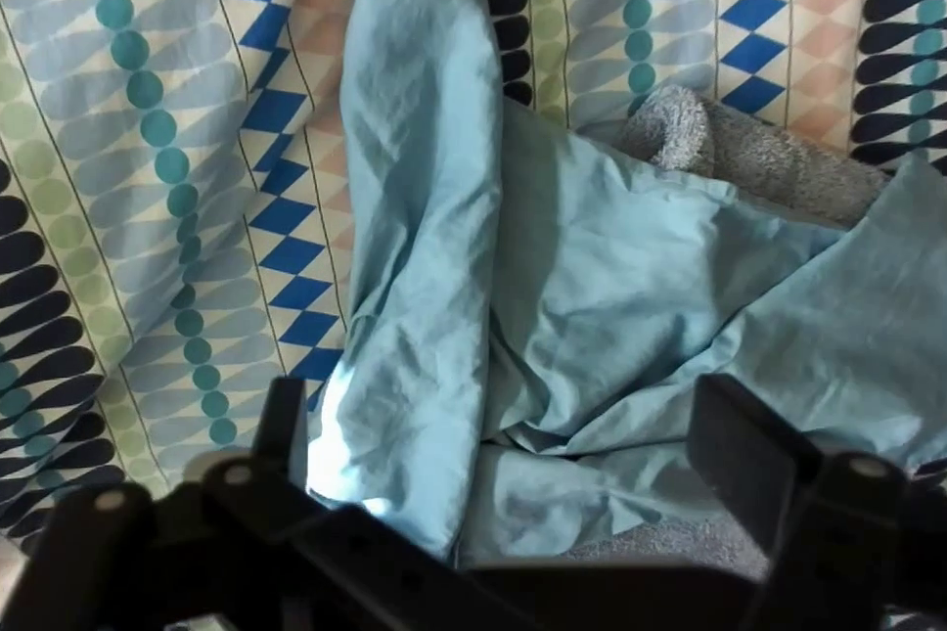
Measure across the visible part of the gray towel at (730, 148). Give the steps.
Physical size ≈ 15.6 cm
Endpoints: (634, 113), (873, 201)
Size in pixels = √((873 - 634)² + (201 - 113)²) = 255 px
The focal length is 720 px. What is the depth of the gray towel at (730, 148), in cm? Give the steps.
Depth = focal length × physical size / size in pixels = 720 × 15.6 / 255 = 44.0 cm
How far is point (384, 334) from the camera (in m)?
0.424
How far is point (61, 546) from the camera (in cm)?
9.7
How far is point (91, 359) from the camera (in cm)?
42.6
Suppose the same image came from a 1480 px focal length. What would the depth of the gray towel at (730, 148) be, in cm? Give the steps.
Depth = focal length × physical size / size in pixels = 1480 × 15.6 / 255 = 90.5 cm
